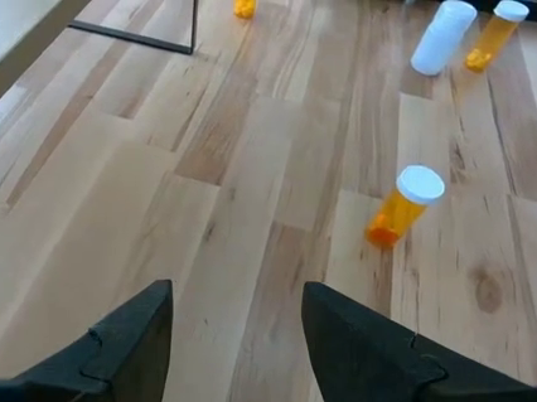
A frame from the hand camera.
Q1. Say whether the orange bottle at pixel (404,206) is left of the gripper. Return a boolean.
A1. False

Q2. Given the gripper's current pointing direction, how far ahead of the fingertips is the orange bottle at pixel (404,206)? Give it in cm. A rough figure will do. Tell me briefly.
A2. 15 cm or so.

